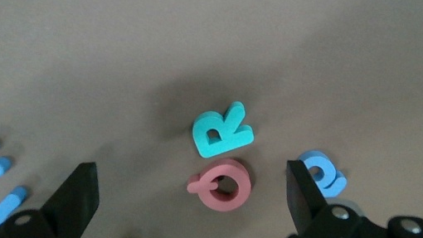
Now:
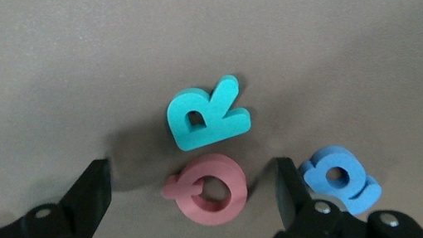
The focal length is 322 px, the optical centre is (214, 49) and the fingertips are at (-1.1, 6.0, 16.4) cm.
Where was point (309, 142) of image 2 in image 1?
[295, 147]
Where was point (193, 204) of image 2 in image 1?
[211, 196]
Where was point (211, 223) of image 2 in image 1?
[224, 209]
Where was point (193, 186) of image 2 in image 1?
[211, 183]
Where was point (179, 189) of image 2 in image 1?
[200, 185]
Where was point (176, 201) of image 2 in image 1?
[198, 194]
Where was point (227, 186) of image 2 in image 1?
[236, 182]
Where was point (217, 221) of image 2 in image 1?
[229, 208]
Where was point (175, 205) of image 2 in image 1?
[197, 197]
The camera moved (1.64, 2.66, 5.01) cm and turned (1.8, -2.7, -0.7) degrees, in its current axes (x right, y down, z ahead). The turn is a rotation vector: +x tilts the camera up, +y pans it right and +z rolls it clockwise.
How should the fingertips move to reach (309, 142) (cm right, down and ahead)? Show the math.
Match in image 1: (295, 147)
Lens distortion: small
Without the rotation = (295, 147) rotated by (-1.8, 2.7, 0.7) degrees = (311, 161)
Parallax in y = 161 − 142 = 19 px
Pixels from centre = 161 − 49 = 112 px
Depth = (focal length × move down − pixels from centre × move ahead) ÷ parallax = (322 × 2.66 − 112 × 5.01) ÷ 19 = (856.52 − 561.12) ÷ 19 = 295.4 ÷ 19 = 15.5 cm
Right of the camera = (x − centre x) × depth ÷ focal length = (309 − 214) × 15.5 ÷ 322 = 4.6 cm
Down from the camera = (y − centre y) × depth ÷ focal length = (142 − 49) × 15.5 ÷ 322 = 4.5 cm
Offset = (right, down, depth) − fingertips = (4.6, 4.5, 15.5) − (-1.1, 6.0, 16.4) = (5.7, -1.5, -0.9) cm
Between the fingers? no
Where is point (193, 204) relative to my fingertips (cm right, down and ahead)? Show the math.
Match in image 1: (211, 196)
Lens distortion: small
Without the rotation = (211, 196) rotated by (-1.8, 2.7, 0.7) degrees = (224, 209)
Parallax in x = 224 − 193 = 31 px
Pixels from centre = 224 − 214 = 10 px
Depth = (focal length × move right − pixels from centre × move ahead) ÷ parallax = (322 × 1.64 − 10 × 5.01) ÷ 31 = (528.08 − 50.1) ÷ 31 = 477.98 ÷ 31 = 15.4 cm
Right of the camera = (x − centre x) × depth ÷ focal length = (193 − 214) × 15.4 ÷ 322 = -1.0 cm
Down from the camera = (y − centre y) × depth ÷ focal length = (204 − 49) × 15.4 ÷ 322 = 7.4 cm
Offset = (right, down, depth) − fingertips = (-1.0, 7.4, 15.4) − (-1.1, 6.0, 16.4) = (0.1, 1.4, -1.0) cm
Between the fingers? maybe
